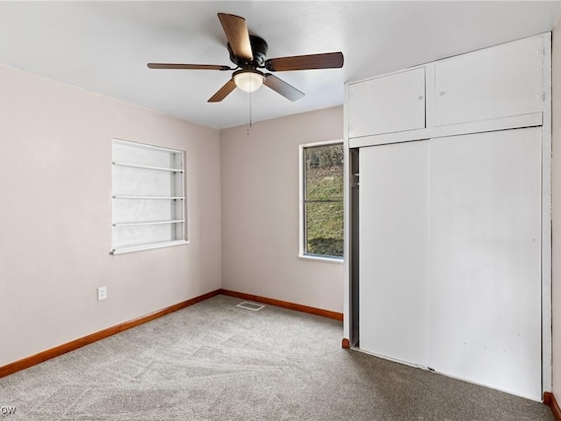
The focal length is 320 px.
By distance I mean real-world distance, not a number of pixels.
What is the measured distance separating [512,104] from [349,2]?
1.32m

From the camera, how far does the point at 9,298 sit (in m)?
2.43

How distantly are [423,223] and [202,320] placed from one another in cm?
252

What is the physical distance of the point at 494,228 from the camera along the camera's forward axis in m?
2.23

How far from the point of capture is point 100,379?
7.75 feet

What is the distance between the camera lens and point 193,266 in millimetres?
4136

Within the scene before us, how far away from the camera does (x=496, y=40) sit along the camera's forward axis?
2.13 m

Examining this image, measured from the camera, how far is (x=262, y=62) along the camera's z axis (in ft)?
6.92

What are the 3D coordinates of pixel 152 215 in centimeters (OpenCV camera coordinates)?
(-154, 6, 376)

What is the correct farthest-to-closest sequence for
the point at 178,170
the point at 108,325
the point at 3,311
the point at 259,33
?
the point at 178,170
the point at 108,325
the point at 3,311
the point at 259,33

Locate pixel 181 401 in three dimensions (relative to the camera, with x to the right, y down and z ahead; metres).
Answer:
(-0.66, 1.28, 2.10)

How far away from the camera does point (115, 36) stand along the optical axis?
6.69ft

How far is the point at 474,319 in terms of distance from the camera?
2289 millimetres

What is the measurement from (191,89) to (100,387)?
2555 millimetres

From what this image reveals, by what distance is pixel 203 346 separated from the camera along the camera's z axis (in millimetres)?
2908

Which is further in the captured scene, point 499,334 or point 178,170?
point 178,170

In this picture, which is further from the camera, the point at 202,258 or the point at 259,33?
the point at 202,258

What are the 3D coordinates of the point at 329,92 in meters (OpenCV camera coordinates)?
(0.48, -1.16, 3.09)

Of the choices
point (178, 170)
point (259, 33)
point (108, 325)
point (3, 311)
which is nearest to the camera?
point (259, 33)

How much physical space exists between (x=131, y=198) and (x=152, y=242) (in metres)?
0.61

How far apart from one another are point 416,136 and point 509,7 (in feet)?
3.04

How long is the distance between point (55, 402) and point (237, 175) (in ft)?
9.86

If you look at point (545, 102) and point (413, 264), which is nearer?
point (545, 102)
